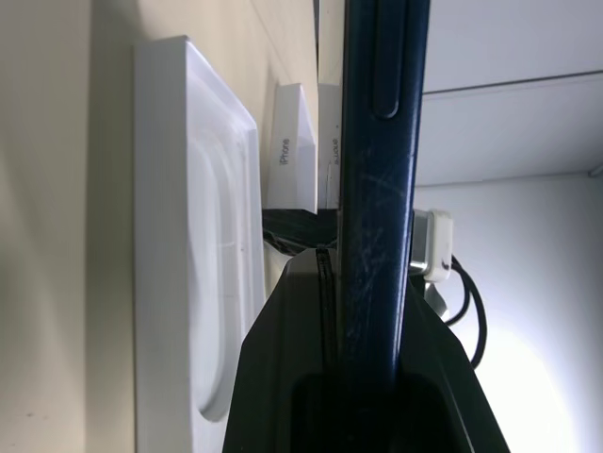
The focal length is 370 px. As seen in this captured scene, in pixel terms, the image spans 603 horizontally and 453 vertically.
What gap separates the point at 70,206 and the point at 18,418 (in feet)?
0.20

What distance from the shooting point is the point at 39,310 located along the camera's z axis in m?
0.10

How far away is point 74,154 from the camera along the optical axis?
119mm

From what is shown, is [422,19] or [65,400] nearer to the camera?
[422,19]

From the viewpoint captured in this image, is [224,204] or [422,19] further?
[224,204]

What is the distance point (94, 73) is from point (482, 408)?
14.9 centimetres

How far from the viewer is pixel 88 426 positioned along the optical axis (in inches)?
4.57

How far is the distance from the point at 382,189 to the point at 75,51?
122 millimetres

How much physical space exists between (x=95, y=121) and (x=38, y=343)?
75 mm

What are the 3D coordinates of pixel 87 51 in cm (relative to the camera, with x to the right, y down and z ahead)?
(-7.5, -6.0, 12.7)

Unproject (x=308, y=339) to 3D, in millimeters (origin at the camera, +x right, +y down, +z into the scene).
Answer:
(1, 19, 63)

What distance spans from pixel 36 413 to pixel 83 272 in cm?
4.1

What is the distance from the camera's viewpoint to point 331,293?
7.0cm

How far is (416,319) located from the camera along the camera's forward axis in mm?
69

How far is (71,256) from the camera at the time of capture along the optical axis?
0.11 meters

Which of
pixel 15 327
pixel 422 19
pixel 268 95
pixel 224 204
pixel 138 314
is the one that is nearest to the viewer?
pixel 422 19

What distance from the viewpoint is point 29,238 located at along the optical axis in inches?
3.99

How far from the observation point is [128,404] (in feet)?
0.43

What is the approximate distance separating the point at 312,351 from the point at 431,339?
0.02 meters

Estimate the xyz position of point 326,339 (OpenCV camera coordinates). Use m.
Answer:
(0.004, 0.019, 0.063)

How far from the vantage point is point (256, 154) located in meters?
0.24

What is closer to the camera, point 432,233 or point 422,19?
point 422,19

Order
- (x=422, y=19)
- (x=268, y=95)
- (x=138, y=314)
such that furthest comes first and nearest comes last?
(x=268, y=95) → (x=138, y=314) → (x=422, y=19)
